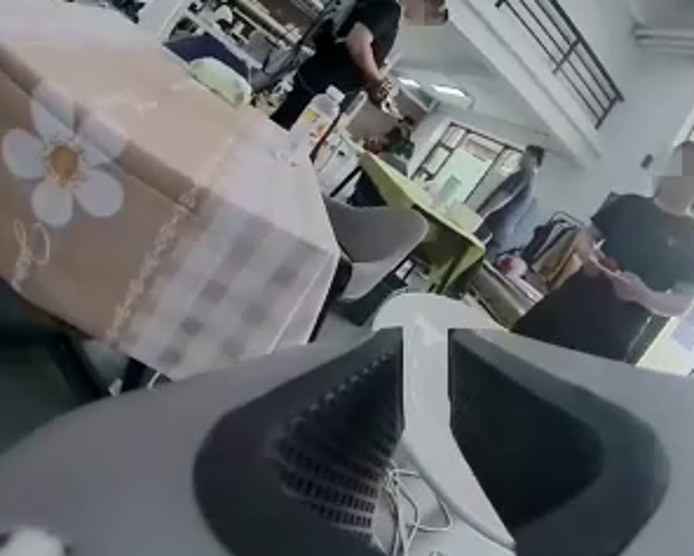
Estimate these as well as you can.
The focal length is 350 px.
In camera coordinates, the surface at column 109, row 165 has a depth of 39 cm.
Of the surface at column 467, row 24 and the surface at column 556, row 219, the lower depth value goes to the surface at column 467, row 24.
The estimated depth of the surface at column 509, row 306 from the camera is 329 cm.
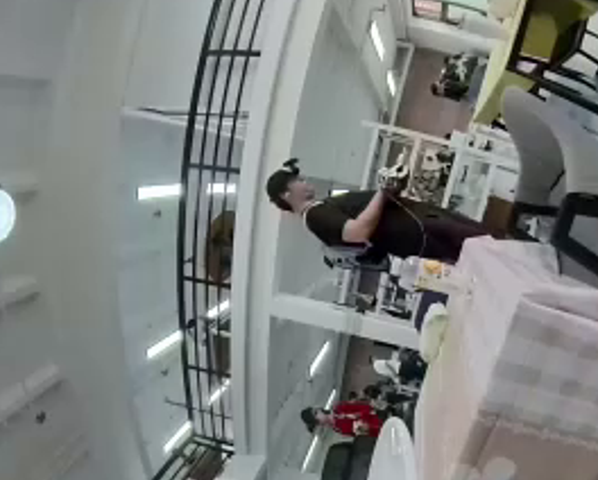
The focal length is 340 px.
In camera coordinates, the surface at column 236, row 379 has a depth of 410 cm.
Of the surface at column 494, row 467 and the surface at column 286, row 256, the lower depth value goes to the surface at column 494, row 467.
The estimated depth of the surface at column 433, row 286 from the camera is 71 cm.
